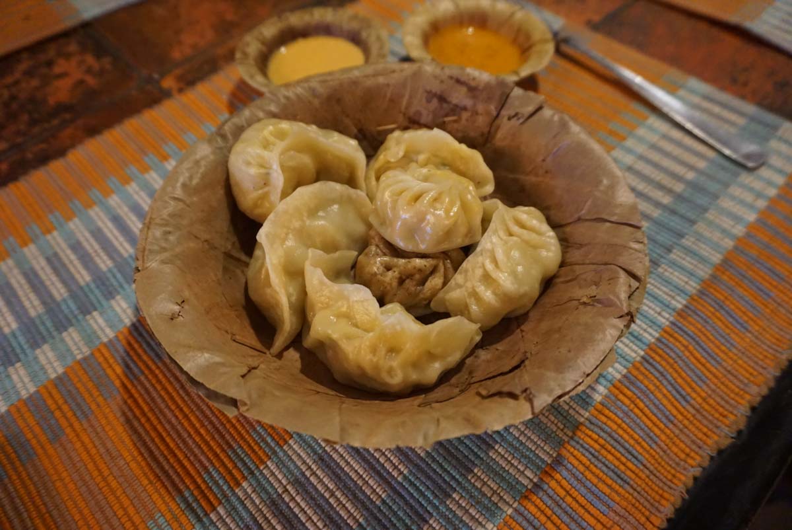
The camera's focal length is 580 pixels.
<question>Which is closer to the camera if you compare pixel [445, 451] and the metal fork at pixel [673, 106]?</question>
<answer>Pixel [445, 451].</answer>
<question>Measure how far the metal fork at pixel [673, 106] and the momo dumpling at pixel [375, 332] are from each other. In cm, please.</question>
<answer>22.6 cm.</answer>
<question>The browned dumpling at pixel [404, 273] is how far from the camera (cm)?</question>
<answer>22.5 cm.</answer>
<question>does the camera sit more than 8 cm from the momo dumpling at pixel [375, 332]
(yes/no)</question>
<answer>Yes.</answer>
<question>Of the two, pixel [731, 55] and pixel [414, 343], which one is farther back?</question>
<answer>Pixel [731, 55].</answer>
